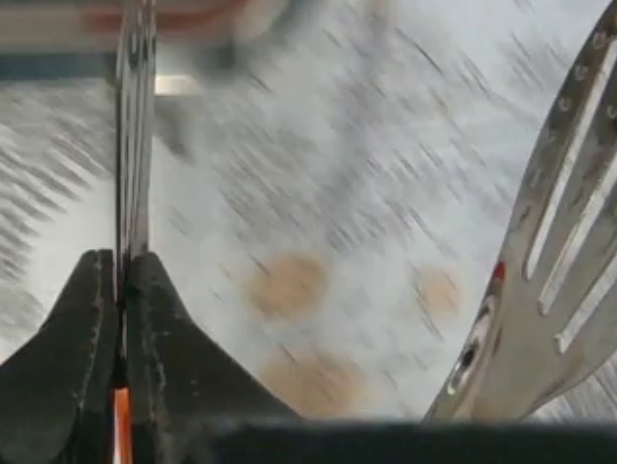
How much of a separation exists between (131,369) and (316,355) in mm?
180

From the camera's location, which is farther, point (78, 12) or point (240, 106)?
point (240, 106)

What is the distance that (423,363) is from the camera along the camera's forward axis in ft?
0.91

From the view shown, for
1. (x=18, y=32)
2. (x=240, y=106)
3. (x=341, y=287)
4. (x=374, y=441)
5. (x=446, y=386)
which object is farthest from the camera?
(x=446, y=386)

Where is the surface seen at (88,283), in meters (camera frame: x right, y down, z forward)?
(-0.032, 0.008, 0.120)

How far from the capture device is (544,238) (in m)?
0.27

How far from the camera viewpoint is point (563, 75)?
0.816ft

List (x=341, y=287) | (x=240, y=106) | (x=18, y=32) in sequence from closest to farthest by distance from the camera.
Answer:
1. (x=18, y=32)
2. (x=240, y=106)
3. (x=341, y=287)

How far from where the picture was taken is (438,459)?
35mm

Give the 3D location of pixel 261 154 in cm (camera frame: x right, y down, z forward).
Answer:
(-1.4, -2.2, 23.9)

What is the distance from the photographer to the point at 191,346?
9.8 centimetres

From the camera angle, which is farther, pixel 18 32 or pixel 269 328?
pixel 269 328

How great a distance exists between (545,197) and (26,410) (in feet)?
0.68

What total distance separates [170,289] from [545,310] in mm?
176

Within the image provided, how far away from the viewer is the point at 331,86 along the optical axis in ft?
0.77

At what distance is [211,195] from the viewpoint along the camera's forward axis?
24.1cm

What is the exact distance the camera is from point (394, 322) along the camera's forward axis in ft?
0.88

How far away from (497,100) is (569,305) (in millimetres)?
68

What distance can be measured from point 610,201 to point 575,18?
55mm

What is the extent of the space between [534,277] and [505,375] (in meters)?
0.03

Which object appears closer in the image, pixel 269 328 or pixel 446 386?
pixel 269 328

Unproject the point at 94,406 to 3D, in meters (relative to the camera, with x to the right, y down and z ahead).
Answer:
(-0.020, 0.017, 0.079)

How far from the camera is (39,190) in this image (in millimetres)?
229
